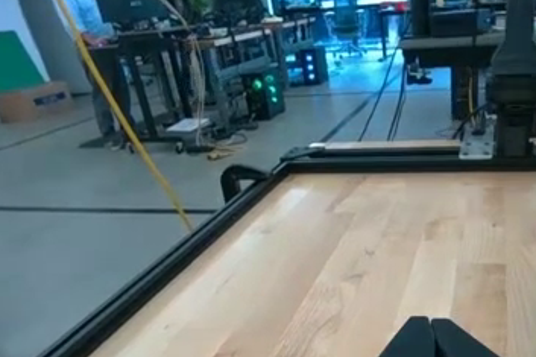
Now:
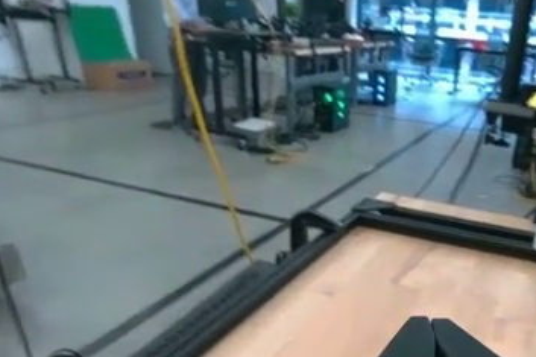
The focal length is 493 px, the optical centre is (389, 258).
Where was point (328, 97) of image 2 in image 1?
[258, 84]
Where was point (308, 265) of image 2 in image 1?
[244, 212]
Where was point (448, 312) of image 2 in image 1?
[382, 225]
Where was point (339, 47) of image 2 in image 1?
[259, 31]
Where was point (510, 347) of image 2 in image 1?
[443, 241]
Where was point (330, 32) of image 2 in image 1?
[247, 18]
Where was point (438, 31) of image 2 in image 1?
[357, 0]
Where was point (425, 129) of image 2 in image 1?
[363, 99]
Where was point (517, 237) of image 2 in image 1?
[443, 153]
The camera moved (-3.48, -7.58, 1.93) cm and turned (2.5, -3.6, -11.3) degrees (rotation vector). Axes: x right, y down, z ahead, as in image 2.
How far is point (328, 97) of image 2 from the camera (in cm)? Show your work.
Same point in image 1: (258, 84)
Lens distortion: small
With the camera's turn undone = (258, 84) rotated by (-2.5, 3.6, 11.3) degrees = (325, 91)
Shift in y = 91 − 97 = -6 px, too small to triangulate
Depth by eye ≈ 511.3 cm
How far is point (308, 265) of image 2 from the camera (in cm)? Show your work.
Same point in image 1: (244, 212)
Lens distortion: small
With the camera's turn undone = (244, 212) rotated by (-2.5, 3.6, 11.3) degrees = (287, 210)
Shift in y = 210 − 265 = -55 px
Pixels from centre = 210 − 258 = -48 px
Depth = (focal length × move down − pixels from centre × move ahead) / shift = (493 × (-7.58) − (-48) × 1.93) / (-55) = (-3736.94 − (-92.64)) / (-55) = -3644.3 / (-55) = 66.3 cm
